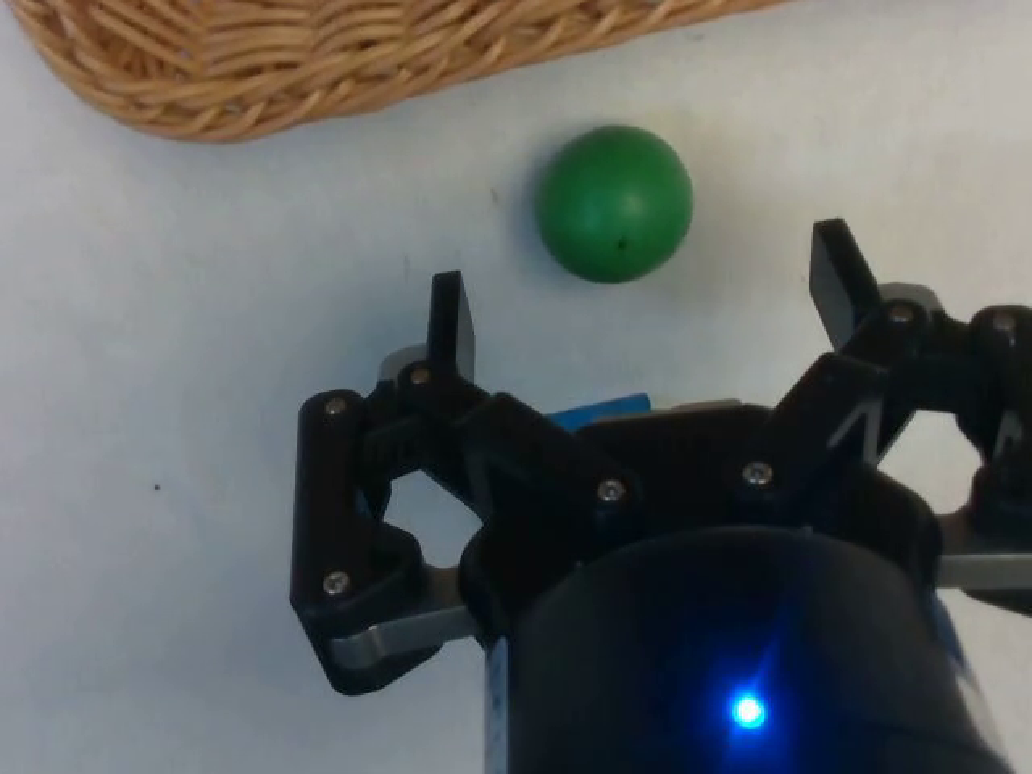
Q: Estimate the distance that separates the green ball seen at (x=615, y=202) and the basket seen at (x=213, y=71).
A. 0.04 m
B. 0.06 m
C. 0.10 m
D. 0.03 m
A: C. 0.10 m
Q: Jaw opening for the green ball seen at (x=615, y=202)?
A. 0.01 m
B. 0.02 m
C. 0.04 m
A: C. 0.04 m
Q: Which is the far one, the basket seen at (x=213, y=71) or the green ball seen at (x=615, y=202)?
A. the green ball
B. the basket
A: A. the green ball
